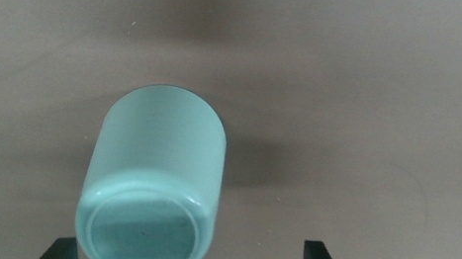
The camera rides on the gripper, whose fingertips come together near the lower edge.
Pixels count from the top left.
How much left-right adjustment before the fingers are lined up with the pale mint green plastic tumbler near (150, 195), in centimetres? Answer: Probably 1.6 cm to the left.
